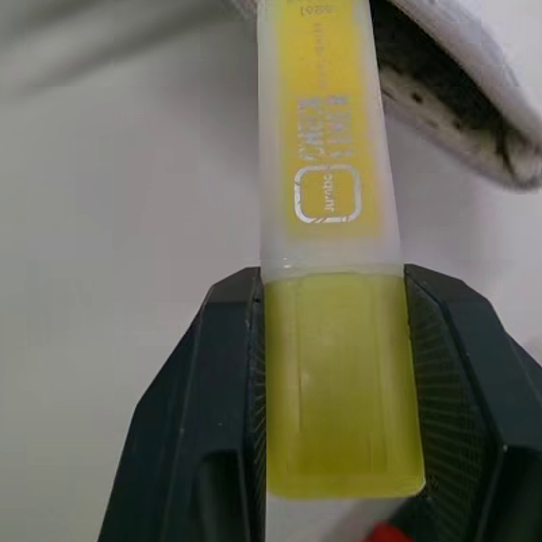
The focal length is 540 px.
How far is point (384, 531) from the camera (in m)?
0.164
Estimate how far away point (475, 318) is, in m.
0.072
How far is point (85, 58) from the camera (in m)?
0.178
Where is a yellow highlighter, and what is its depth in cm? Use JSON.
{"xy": [342, 414], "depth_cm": 8.1}
